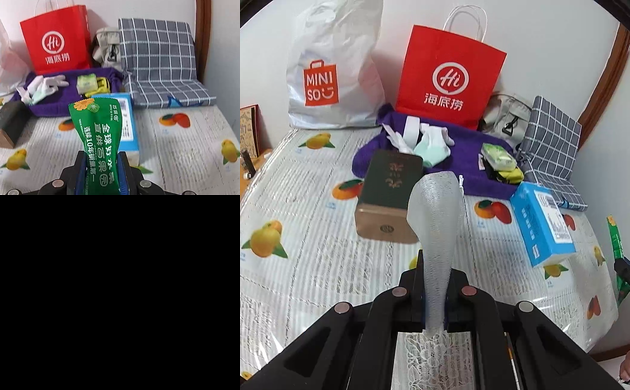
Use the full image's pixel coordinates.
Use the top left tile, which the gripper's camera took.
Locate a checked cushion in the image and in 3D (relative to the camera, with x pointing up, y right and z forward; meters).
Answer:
(158,57), at (0.131, 0.128, 0.461)

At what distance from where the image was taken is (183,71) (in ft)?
1.565

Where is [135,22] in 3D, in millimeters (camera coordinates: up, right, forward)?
(238, 53, 427)

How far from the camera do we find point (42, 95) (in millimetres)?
389

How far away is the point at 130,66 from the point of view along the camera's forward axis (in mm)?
455

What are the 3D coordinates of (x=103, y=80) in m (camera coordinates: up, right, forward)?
(0.052, -0.048, 0.438)

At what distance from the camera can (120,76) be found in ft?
1.604

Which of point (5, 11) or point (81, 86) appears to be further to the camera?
point (5, 11)

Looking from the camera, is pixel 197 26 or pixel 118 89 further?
pixel 197 26

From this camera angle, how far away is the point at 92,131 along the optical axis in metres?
0.121

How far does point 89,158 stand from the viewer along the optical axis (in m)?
0.103

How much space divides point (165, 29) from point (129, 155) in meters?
0.419

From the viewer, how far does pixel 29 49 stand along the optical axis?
465 mm

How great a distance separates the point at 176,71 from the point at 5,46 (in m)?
0.618

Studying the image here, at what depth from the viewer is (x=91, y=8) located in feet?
1.680

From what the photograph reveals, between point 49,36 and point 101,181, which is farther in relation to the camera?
point 49,36

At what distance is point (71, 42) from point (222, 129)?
1.761ft

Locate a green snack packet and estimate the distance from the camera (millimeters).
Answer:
[99, 144], 113 millimeters

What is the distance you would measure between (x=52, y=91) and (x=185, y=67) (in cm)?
44.5
